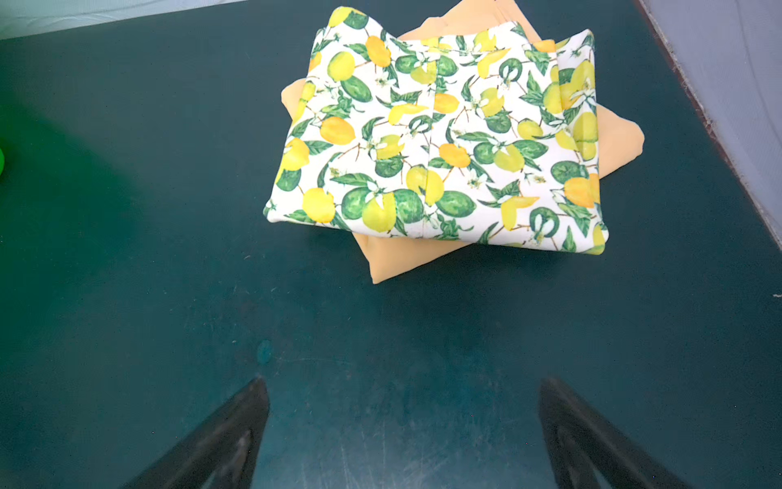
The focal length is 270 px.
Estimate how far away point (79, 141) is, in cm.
28.2
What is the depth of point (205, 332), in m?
0.212
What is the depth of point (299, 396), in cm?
19.5
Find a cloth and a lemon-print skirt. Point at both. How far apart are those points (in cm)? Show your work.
Cloth: at (395, 255), depth ≈ 20.3 cm
Lemon-print skirt: at (441, 141), depth ≈ 20.3 cm
Gap across the image ≈ 8.6 cm
Depth gap = 20.3 − 20.3 = 0.0 cm
Distance = √(gap across the image² + depth gap²) = √(8.6² + 0.0²) = 8.6 cm
